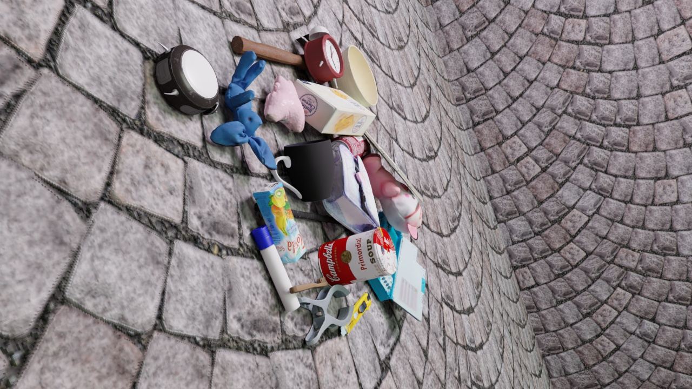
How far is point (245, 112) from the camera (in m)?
0.709
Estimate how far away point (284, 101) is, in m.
0.855
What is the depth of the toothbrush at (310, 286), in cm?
79.6
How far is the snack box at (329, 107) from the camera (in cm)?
100.1
